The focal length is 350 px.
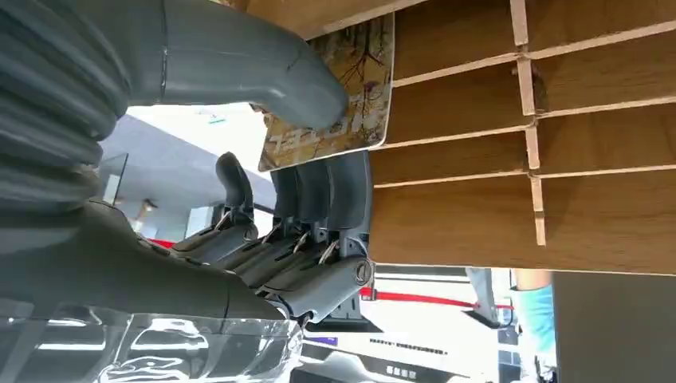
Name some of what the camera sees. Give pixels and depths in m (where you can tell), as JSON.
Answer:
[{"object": "slotted wooden box", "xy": [558, 207], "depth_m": 0.173}, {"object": "card", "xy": [351, 96]}]

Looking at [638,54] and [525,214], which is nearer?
[638,54]

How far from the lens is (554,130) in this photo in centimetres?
13.7

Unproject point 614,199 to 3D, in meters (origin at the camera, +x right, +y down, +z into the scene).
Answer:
(0.132, 0.002, 0.163)

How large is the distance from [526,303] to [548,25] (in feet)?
2.79

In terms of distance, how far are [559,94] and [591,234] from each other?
8.4 cm

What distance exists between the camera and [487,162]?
14.6cm

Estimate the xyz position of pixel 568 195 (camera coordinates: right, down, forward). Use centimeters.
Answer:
(11.7, 0.0, 17.3)

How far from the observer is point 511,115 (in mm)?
124

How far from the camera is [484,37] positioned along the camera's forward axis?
11.2cm

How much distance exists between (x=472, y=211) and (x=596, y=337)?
5.05 inches

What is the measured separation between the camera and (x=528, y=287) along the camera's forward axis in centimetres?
78.5

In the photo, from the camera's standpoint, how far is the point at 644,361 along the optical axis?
206mm

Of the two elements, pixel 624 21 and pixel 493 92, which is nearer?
pixel 624 21

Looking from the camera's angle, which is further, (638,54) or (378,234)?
(378,234)

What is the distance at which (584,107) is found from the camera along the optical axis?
110 millimetres

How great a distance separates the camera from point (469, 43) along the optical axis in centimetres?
11.4

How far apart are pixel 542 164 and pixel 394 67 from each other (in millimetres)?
69
